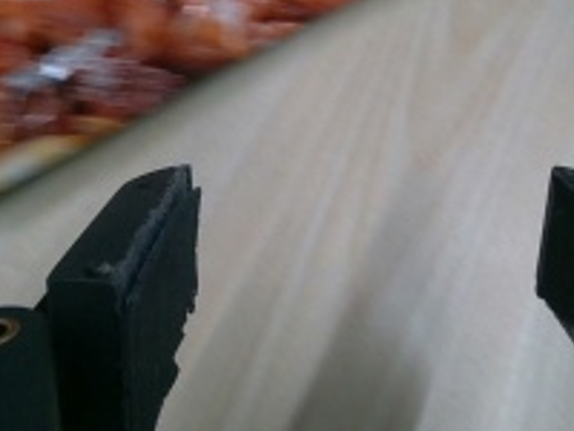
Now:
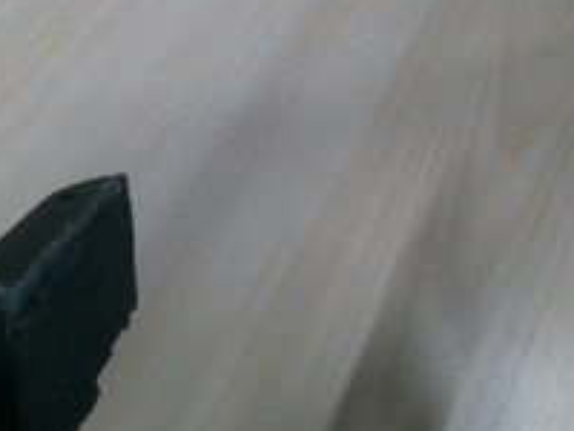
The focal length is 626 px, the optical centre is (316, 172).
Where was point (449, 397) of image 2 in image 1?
[408, 255]
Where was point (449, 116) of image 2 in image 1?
[404, 14]
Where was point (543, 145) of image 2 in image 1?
[493, 43]
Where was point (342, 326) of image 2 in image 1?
[307, 191]
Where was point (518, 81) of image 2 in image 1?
out of view
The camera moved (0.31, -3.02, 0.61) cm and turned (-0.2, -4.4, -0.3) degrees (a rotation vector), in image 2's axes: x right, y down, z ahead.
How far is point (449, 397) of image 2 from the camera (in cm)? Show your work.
Match in image 1: (408, 255)
Lens distortion: small
With the camera's turn undone = (408, 255) rotated by (0.2, 4.4, 0.3) degrees = (457, 255)
Parallax in y = 255 - 397 = -142 px
Pixels from centre = 255 - 172 = 83 px
Depth = (focal length * move down - pixels from centre * move ahead) / parallax = (626 * (-3.02) - 83 * 0.61) / (-142) = (-1890.52 - 50.63) / (-142) = -1941.15 / (-142) = 13.7 cm
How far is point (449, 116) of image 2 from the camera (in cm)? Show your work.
Match in image 1: (404, 14)
Lens distortion: small
With the camera's turn undone = (404, 14) rotated by (0.2, 4.4, 0.3) degrees = (455, 10)
Parallax in y = 10 - 116 = -106 px
Pixels from centre = 10 - 172 = -162 px
Depth = (focal length * move down - pixels from centre * move ahead) / parallax = (626 * (-3.02) - (-162) * 0.61) / (-106) = (-1890.52 - (-98.82)) / (-106) = -1791.7 / (-106) = 16.9 cm
